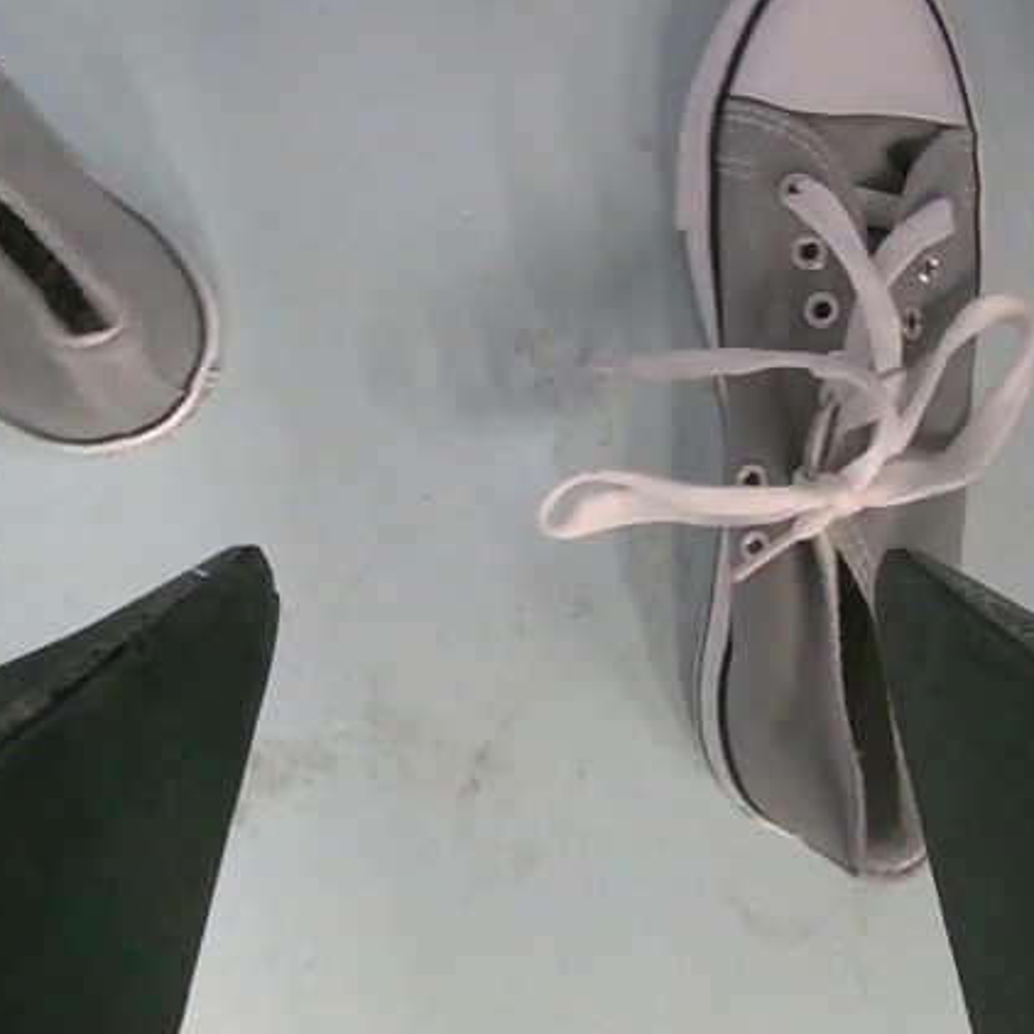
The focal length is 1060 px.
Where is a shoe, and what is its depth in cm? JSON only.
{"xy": [829, 140], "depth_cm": 28.1}
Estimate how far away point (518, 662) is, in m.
0.307
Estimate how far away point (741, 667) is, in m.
0.291
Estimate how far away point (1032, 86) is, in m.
0.341
